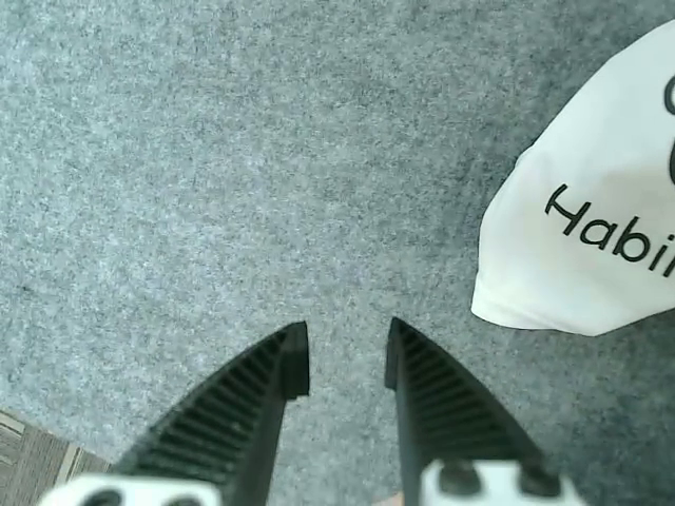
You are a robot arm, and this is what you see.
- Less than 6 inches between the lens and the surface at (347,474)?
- Nope
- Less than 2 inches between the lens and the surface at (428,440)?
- Nope
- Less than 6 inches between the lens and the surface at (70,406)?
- Nope
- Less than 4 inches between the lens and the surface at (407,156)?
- Nope
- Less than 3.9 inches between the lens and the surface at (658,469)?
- Nope
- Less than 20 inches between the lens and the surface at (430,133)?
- Yep
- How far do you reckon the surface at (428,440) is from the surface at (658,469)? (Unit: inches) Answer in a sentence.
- The distance separating the surface at (428,440) and the surface at (658,469) is roughly 8.9 inches.
